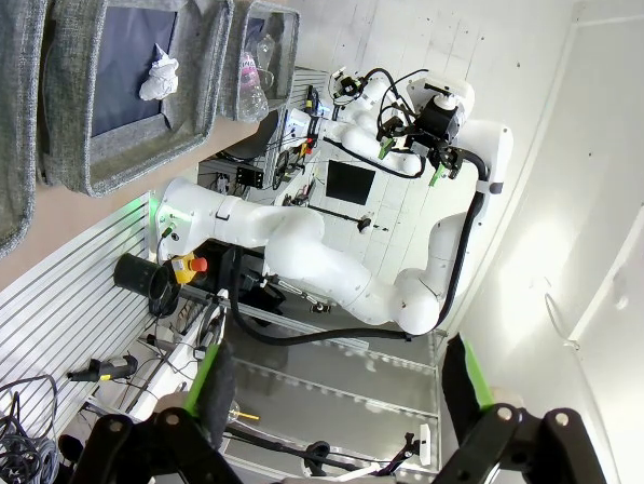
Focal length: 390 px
### At what distance from the camera does the spot at pixel column 21, row 210 appear?
0.8 feet.

### In three-dimensional space, how far apart are the spot at pixel column 597, row 397 and the spot at pixel column 50, row 424?
7.2 feet.

### Estimate the depth separation of the spot at pixel column 378, row 0 relative to the spot at pixel column 597, row 397.
4.5 feet.

### What depth would a depth sensor at the camera report for the spot at pixel column 564, row 92?
8.9 feet.

### The spot at pixel column 320, row 95 nearer to the lens than the spot at pixel column 521, row 268?
Yep.

